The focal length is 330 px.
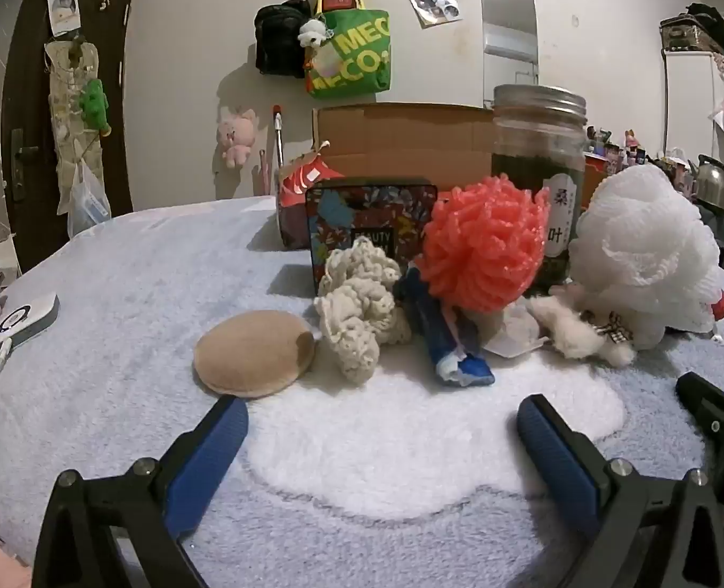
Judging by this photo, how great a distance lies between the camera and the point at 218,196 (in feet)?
4.603

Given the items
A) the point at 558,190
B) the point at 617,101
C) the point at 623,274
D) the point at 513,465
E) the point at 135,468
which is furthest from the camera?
the point at 617,101

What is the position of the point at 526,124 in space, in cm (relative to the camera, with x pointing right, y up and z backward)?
(8.3, 8.8, -13.6)

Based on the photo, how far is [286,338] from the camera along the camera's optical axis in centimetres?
13.4

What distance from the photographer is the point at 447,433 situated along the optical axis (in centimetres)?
10.2

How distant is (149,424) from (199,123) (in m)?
1.565

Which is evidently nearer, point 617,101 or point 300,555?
point 300,555

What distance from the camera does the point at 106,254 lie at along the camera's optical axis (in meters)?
0.299

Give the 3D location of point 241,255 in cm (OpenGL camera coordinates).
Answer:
(-10.1, 3.3, -26.0)

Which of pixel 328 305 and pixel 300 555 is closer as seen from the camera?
pixel 300 555

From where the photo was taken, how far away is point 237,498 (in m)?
0.080

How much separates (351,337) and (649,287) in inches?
5.00

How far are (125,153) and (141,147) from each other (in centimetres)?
9.8

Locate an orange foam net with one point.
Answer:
[481, 243]

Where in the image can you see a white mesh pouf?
(647,254)

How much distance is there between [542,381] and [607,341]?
3.5cm

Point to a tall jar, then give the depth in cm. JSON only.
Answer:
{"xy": [538, 147], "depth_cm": 13.9}

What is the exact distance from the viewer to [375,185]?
156 millimetres

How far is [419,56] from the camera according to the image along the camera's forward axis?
1123 millimetres

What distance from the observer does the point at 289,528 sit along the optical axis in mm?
72
